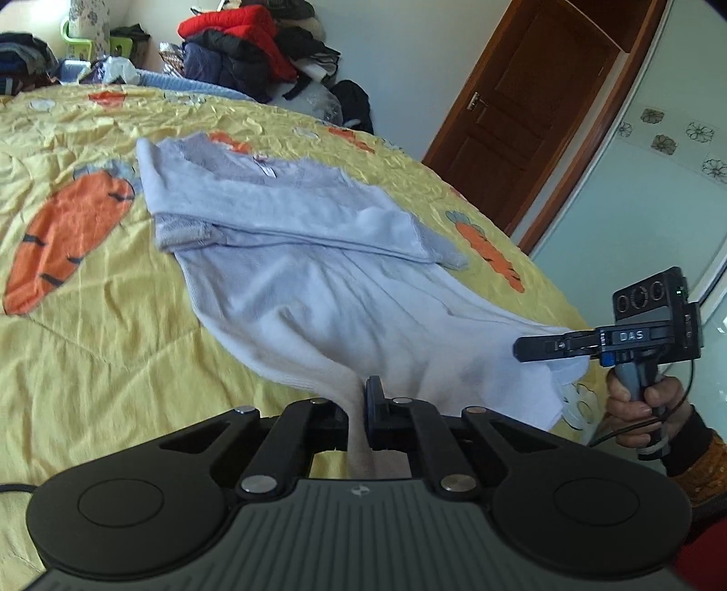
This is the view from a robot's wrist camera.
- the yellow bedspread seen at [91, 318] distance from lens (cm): 15.9
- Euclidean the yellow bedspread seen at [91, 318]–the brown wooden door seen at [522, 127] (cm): 249.8
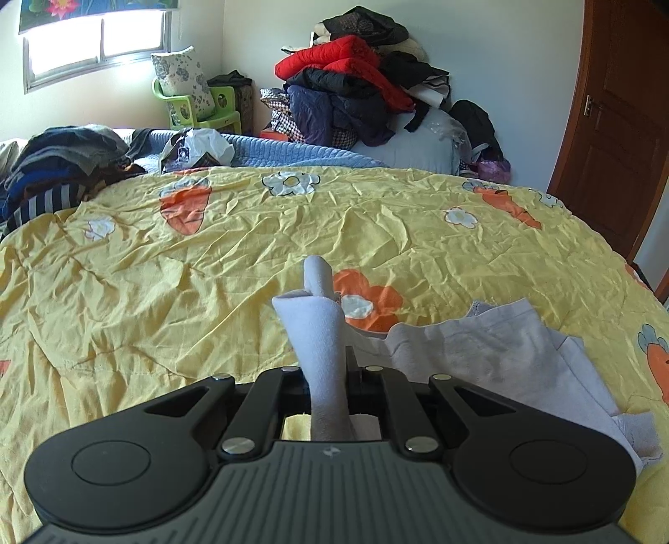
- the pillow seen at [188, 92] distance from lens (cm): 153.0
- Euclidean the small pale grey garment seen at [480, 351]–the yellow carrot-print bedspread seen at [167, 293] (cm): 30.4
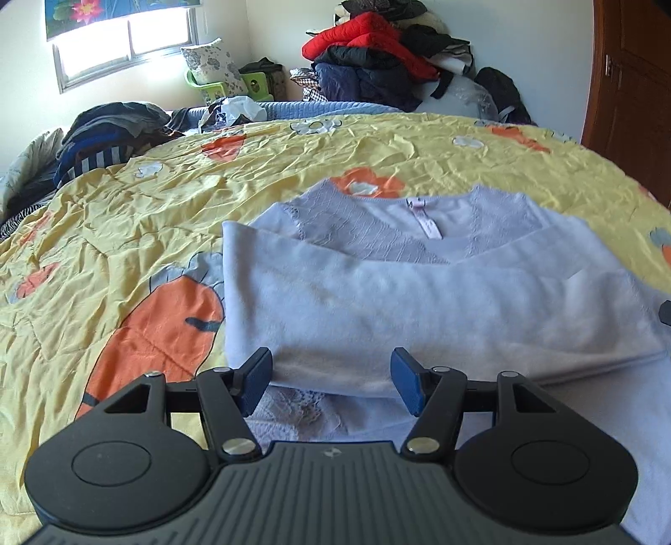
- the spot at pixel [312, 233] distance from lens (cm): 26.2
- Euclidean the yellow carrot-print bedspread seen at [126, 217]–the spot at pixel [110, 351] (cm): 21.2
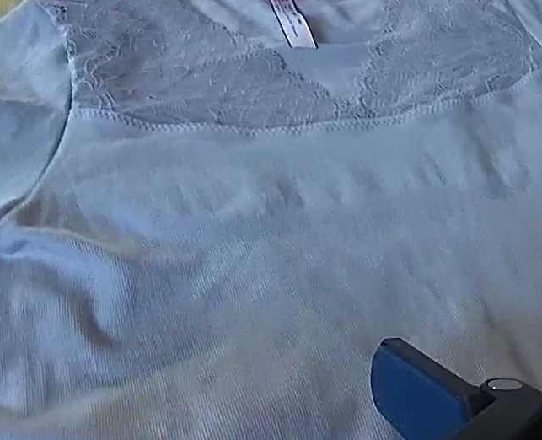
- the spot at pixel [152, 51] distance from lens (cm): 29.6
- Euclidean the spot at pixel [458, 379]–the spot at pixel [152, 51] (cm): 23.3
